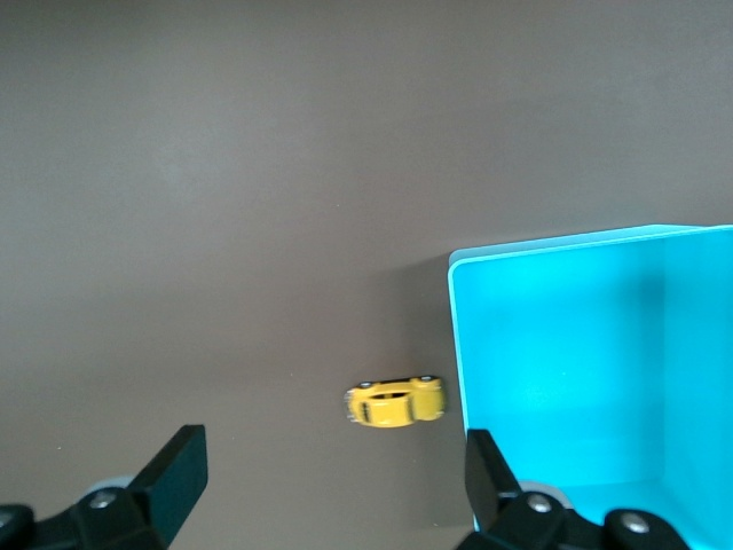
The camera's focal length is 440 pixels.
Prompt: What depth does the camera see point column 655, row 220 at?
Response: Maybe 17.8 in.

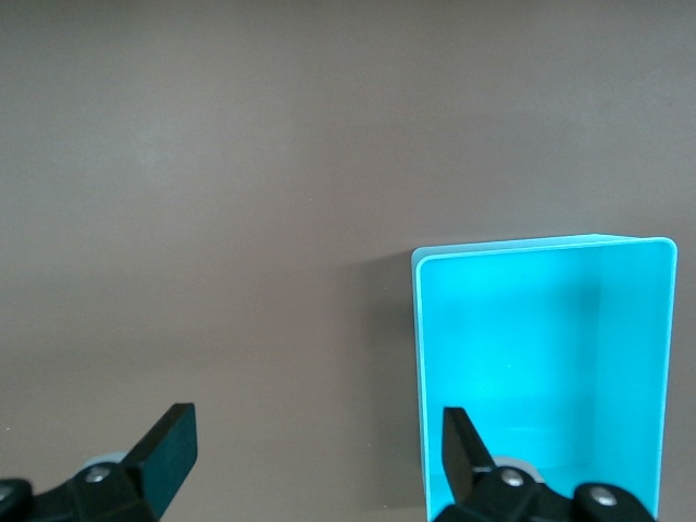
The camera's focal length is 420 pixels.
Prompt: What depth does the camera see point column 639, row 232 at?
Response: Maybe 19.1 in.

